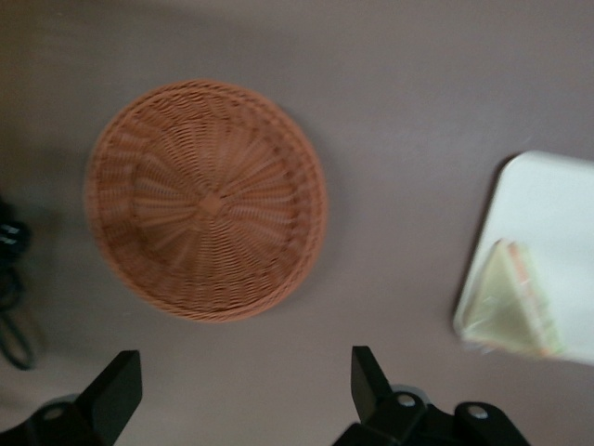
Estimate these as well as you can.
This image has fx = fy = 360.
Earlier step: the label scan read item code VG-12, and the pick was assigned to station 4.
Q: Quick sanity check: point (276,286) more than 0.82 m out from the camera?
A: no
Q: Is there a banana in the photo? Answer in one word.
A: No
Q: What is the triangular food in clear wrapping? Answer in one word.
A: Sandwich
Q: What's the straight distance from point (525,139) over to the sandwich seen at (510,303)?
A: Close to 0.222 m.
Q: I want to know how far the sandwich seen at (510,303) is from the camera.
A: I'd estimate 0.499 m.
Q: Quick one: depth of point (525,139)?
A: Looks like 0.455 m.
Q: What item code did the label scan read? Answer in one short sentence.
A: The label scan read item code VG-12.
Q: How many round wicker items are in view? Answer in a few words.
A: Just one
